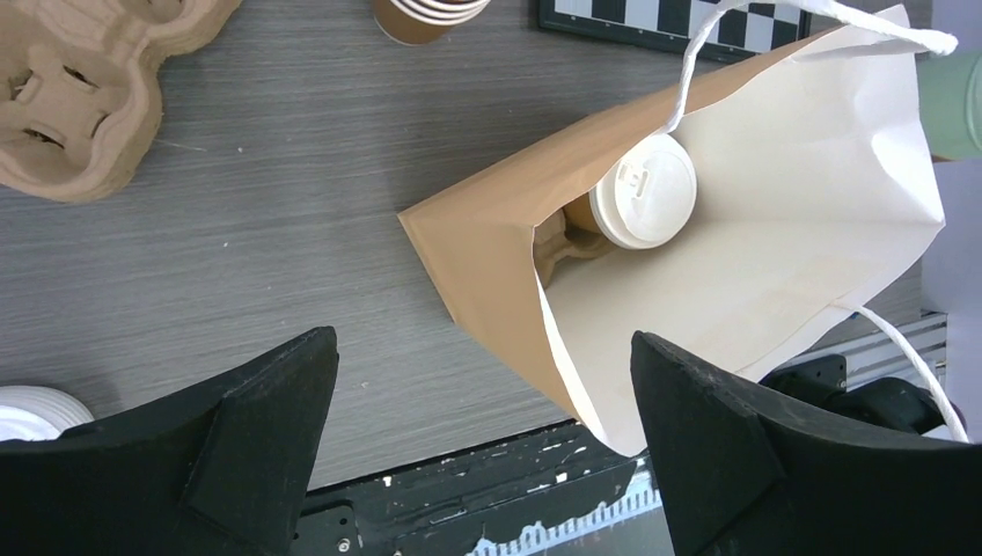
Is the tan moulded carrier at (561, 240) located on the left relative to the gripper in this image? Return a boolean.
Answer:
false
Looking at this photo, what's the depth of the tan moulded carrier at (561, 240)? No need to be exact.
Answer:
444 mm
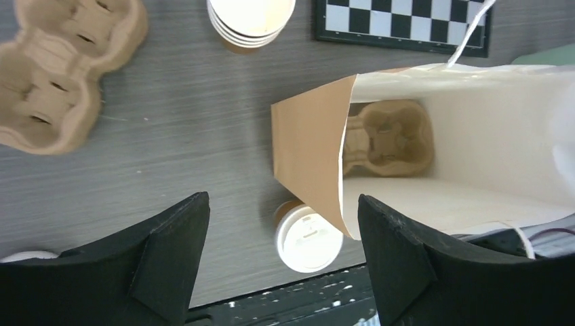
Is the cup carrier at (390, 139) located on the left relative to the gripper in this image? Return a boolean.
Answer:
false
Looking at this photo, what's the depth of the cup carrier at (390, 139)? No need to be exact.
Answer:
451 mm
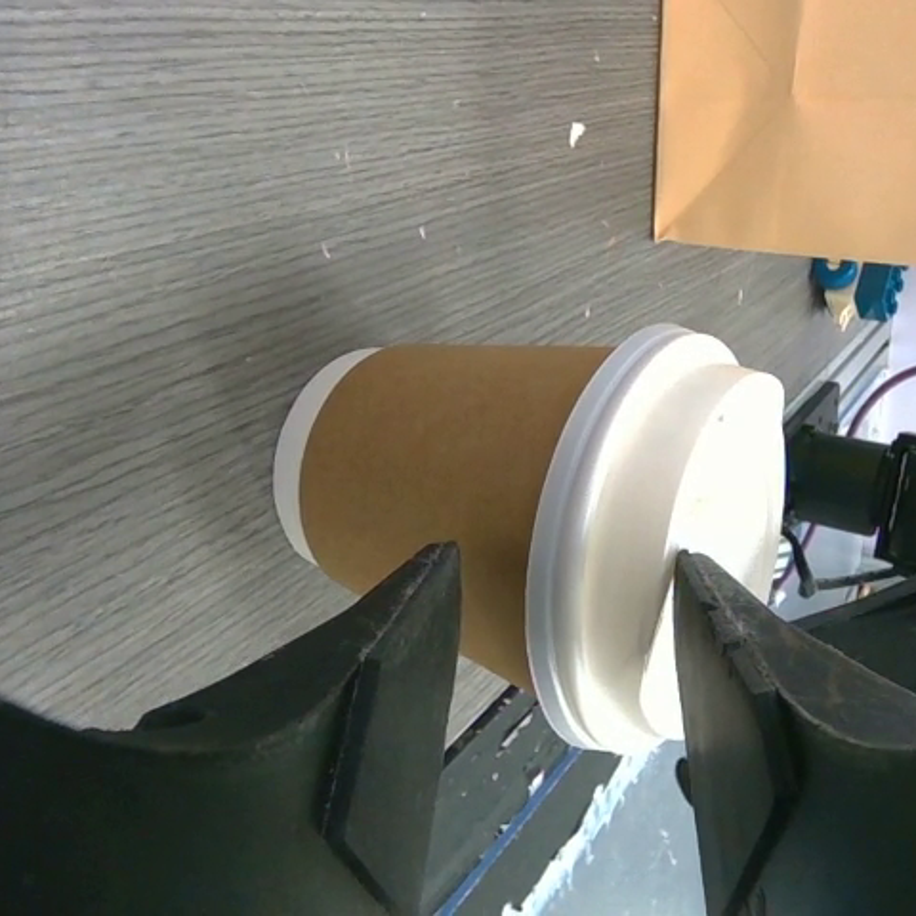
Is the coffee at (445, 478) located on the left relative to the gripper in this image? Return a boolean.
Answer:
true
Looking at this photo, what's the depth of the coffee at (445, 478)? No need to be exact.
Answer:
160 mm
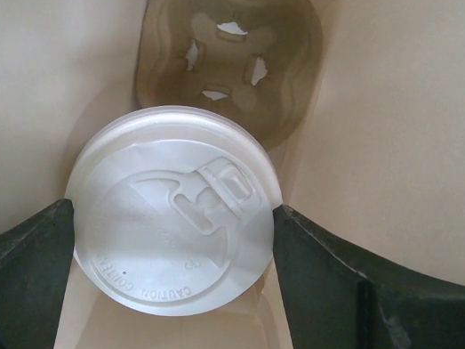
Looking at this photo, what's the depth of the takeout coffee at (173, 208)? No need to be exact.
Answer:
141 mm
